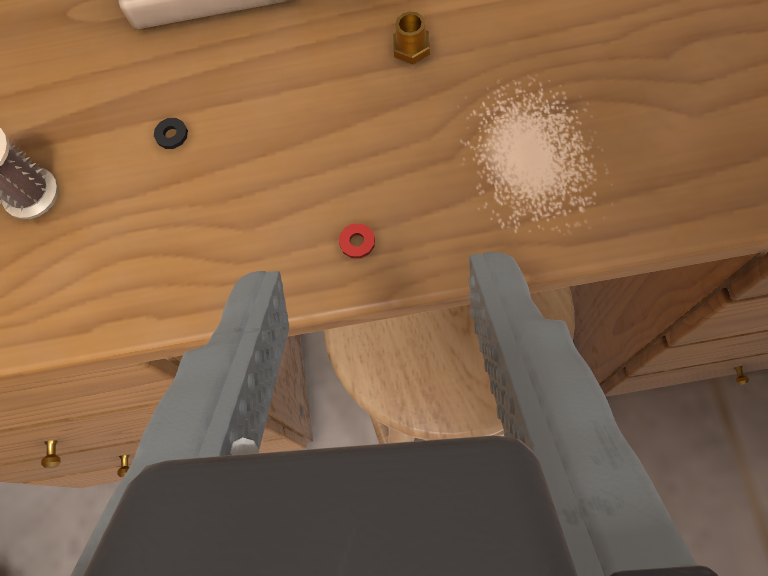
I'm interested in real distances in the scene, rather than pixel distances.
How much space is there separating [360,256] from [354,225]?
0.02m

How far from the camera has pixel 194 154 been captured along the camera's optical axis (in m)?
0.47

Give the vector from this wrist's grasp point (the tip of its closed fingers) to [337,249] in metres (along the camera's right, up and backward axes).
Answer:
(-0.029, 0.026, -0.268)

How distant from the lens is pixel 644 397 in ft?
3.77

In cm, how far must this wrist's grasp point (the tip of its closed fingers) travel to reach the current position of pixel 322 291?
26.2

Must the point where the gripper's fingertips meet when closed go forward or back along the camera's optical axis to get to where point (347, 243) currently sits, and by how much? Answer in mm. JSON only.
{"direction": "forward", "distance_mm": 264}

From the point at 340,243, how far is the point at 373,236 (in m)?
0.02

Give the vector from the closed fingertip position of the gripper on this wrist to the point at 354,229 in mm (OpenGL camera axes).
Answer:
(-18, 40, -267)

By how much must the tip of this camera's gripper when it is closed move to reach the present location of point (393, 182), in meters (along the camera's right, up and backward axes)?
(0.008, 0.073, -0.281)

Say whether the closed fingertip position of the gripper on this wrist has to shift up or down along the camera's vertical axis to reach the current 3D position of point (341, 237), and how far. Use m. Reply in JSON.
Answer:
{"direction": "up", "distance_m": 0.034}

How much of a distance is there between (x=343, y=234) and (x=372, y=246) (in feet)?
0.07

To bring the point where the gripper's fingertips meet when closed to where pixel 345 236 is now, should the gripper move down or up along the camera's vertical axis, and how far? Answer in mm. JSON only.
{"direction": "up", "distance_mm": 35}

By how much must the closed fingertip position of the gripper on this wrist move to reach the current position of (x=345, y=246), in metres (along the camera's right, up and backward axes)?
(-0.023, 0.028, -0.264)

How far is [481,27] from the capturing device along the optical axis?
19.13 inches

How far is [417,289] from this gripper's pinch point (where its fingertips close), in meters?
0.26

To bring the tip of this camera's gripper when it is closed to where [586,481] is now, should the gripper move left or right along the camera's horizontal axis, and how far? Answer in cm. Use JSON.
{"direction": "right", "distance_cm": 2.9}

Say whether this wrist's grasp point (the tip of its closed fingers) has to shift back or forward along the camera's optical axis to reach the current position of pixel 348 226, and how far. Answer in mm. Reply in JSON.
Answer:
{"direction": "forward", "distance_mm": 268}

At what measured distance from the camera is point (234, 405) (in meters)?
0.11

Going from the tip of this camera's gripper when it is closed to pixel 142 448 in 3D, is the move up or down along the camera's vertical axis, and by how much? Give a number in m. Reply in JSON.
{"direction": "down", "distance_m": 0.024}

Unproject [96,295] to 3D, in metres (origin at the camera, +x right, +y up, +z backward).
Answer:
(-0.191, -0.005, -0.439)
